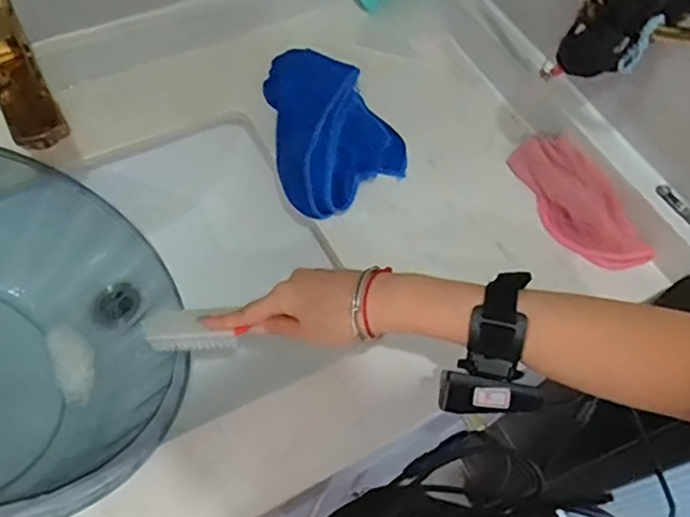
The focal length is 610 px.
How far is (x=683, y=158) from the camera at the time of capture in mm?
573

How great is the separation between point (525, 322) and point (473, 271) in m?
0.188

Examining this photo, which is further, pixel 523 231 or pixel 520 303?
pixel 523 231

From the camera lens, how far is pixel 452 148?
26.01 inches

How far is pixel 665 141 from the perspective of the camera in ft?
1.956

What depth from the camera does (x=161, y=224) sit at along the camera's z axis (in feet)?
2.254

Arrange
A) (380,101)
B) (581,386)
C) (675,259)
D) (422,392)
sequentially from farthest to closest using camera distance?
1. (380,101)
2. (675,259)
3. (422,392)
4. (581,386)

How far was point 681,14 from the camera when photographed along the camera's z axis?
466 mm

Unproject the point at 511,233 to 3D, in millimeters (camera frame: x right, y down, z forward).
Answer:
(164, -25, 613)

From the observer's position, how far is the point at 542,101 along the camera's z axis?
2.178 ft

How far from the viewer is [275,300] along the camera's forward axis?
1.576ft

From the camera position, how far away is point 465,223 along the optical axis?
0.616 metres

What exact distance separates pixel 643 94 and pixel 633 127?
39 millimetres

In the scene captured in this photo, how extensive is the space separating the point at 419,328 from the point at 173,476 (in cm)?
22.3

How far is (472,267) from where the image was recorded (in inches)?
23.46

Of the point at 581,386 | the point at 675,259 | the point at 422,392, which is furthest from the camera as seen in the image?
the point at 675,259

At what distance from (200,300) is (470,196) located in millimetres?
327

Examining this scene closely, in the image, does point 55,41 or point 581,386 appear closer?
point 581,386

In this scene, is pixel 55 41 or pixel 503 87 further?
pixel 503 87

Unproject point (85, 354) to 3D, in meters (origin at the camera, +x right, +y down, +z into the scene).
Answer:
(-0.264, 0.098, 0.609)

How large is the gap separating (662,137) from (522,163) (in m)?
0.129

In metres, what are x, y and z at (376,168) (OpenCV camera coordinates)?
(0.031, -0.091, 0.619)

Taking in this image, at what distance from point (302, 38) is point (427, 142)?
213 millimetres
